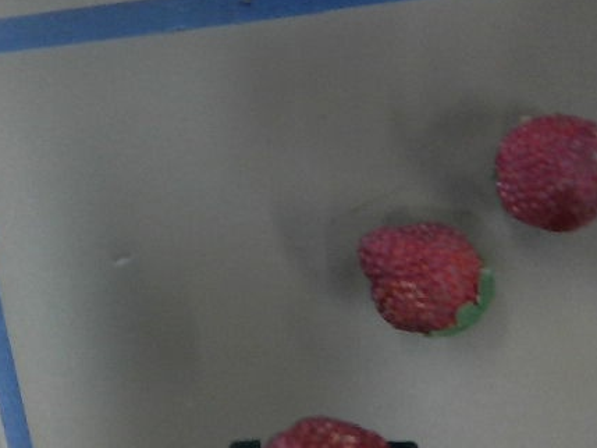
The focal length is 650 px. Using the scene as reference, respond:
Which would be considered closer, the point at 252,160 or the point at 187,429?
the point at 252,160

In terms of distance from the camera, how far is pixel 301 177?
0.640 ft

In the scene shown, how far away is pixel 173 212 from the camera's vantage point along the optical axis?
7.94 inches

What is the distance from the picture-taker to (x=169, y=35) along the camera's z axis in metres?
0.191

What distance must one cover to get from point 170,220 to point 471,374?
10.6 centimetres

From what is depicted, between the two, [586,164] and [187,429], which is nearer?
[586,164]

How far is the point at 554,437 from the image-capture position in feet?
0.664

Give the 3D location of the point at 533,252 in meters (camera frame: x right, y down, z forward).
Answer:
(0.069, 0.008, 0.192)

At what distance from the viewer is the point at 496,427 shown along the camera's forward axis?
8.03 inches

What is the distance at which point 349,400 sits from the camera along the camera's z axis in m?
0.208

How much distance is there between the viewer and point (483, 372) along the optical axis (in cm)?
20.1

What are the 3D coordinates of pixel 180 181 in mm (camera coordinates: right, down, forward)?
(-37, -13, 199)

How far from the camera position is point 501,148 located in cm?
17.5

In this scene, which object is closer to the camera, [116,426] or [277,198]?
[277,198]

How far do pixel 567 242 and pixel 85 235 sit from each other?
5.81 inches

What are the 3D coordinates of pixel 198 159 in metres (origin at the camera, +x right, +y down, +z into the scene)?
(-0.031, -0.020, 0.197)

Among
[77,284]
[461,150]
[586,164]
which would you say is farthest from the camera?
[77,284]

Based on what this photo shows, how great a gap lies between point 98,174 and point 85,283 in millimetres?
36

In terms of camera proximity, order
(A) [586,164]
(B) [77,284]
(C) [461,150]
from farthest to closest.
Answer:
(B) [77,284] > (C) [461,150] > (A) [586,164]

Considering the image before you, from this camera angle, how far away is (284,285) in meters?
0.202

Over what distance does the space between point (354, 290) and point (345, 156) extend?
41 millimetres

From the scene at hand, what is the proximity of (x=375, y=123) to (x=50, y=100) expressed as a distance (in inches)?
3.92

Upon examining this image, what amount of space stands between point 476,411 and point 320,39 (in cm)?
12.3
